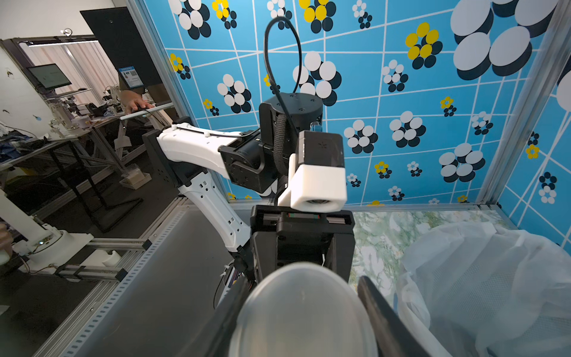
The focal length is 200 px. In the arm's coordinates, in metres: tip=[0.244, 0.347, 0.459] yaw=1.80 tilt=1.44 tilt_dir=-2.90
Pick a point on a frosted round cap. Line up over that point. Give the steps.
Frosted round cap: pixel (300, 303)
Where the gripper would land: below the image
Offset right in the image ~ 0.003 m
Offset up in the image ~ -0.015 m (as if seen from straight overhead; perspective puts the point's pixel above the landing spot)
Image right, in the arm's axes = (cos(yaw), sin(yaw)) = (cos(1.80), sin(1.80)) = (-0.227, 0.974)
Image up, in the arm's axes = (-sin(yaw), cos(yaw)) = (-0.974, -0.227)
Move = offset right * image right + offset up * image up = 0.003 * (-0.227, 0.974) + (-0.015) * (-0.974, -0.227) = (0.014, 0.006) m
New position = tip + move = (0.244, 0.347) + (0.014, 0.006) = (0.258, 0.353) m
Length of the move = sqrt(0.014**2 + 0.006**2) = 0.015 m
Already lined up (within 0.02 m)? 0.015 < 0.02, so yes
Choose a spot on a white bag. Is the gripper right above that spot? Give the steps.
White bag: pixel (484, 281)
Where the gripper would land: below the image
Offset right in the image ~ 0.279 m
Offset up in the image ~ 0.130 m
Image right, in the arm's axes = (cos(yaw), sin(yaw)) = (cos(1.80), sin(1.80)) = (-0.227, 0.974)
Image up, in the arm's axes = (-sin(yaw), cos(yaw)) = (-0.974, -0.227)
Move = offset right * image right + offset up * image up = 0.279 * (-0.227, 0.974) + 0.130 * (-0.974, -0.227) = (-0.190, 0.242) m
New position = tip + move = (0.244, 0.347) + (-0.190, 0.242) = (0.054, 0.589) m
Length of the move = sqrt((-0.190)**2 + 0.242**2) = 0.308 m
Lined up (within 0.02 m)? 0.308 >= 0.02, so no
